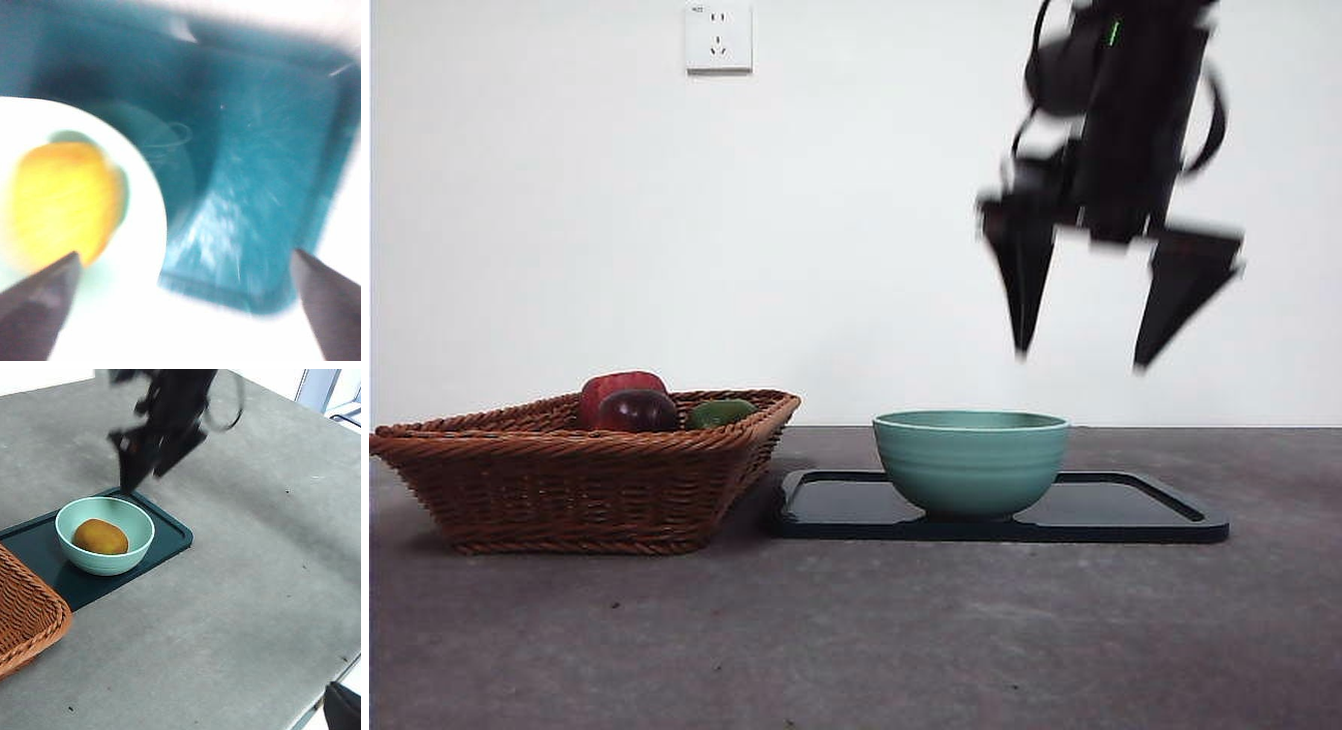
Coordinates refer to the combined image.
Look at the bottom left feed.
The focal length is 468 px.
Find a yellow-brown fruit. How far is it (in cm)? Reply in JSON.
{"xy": [100, 536], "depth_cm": 57.1}
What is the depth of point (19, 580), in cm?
48.4
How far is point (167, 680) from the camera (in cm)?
48.9
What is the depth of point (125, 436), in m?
0.58
